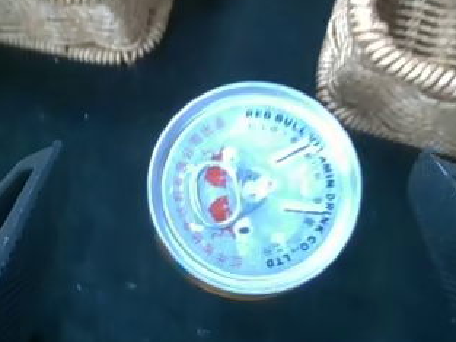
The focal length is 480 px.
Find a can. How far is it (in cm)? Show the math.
Pixel: (254, 166)
Edge pixels: (177, 264), (330, 112)
Size in pixels = sqrt((330 - 177)**2 + (264 - 112)**2) = 216 px
Physical size ~ 6.0 cm
Depth = focal length * physical size / size in pixels = 480 * 6.0 / 216 = 13.3 cm
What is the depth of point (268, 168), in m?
0.133
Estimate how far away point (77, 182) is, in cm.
22.3
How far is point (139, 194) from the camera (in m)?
0.221
